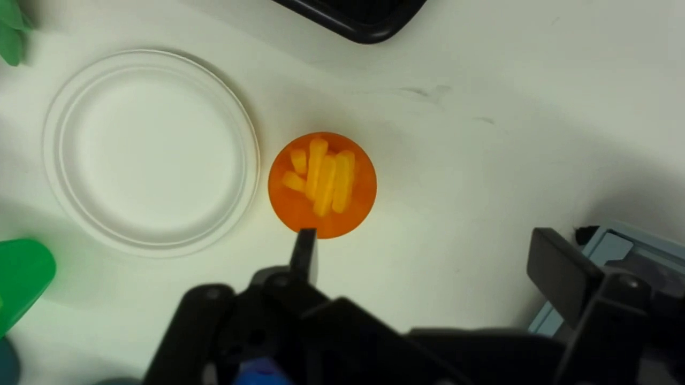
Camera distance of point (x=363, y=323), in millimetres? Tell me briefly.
In this image, the depth of point (x=363, y=323) is roughly 90mm.
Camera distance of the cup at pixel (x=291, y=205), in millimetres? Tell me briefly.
In this image, the depth of the cup at pixel (x=291, y=205) is roughly 300mm.
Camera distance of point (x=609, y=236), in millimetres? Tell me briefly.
In this image, the depth of point (x=609, y=236) is roughly 333mm.
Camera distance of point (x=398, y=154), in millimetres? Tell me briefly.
In this image, the depth of point (x=398, y=154) is roughly 362mm.
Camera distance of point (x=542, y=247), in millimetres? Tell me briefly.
In this image, the depth of point (x=542, y=247) is roughly 149mm.
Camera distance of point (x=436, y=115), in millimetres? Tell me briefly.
In this image, the depth of point (x=436, y=115) is roughly 357mm.
